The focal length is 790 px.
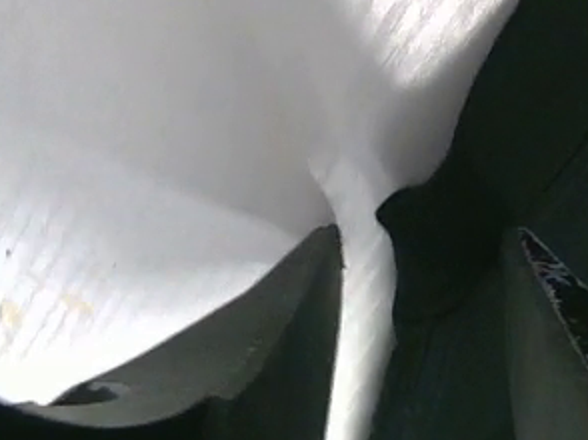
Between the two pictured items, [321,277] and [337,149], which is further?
[337,149]

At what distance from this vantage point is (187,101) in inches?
5.26

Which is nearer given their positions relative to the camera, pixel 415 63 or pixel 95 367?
pixel 415 63

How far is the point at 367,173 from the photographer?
148mm

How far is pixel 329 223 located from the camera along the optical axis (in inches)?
6.00

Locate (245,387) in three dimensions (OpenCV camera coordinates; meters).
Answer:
(-0.004, 0.016, 0.078)

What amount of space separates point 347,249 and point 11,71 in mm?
68

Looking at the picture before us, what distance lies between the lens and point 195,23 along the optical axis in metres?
0.127

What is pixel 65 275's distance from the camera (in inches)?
5.84

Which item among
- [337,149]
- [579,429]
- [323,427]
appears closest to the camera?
[579,429]

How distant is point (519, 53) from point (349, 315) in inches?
2.54

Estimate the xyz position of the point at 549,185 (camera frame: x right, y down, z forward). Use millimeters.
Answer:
(51, -7, 153)

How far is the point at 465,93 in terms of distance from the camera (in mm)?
142

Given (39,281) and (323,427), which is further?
(39,281)

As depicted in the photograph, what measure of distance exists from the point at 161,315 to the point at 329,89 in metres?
0.055

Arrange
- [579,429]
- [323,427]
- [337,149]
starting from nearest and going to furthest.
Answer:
[579,429] → [323,427] → [337,149]

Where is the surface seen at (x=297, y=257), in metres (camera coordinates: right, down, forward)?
(0.001, 0.006, 0.126)

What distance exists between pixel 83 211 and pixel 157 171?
0.047 ft

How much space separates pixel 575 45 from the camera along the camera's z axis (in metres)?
0.138

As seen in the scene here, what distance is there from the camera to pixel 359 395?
18.0 centimetres

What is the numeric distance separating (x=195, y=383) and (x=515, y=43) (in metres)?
0.088

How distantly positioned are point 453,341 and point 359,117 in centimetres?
5.8

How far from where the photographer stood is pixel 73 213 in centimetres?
14.2
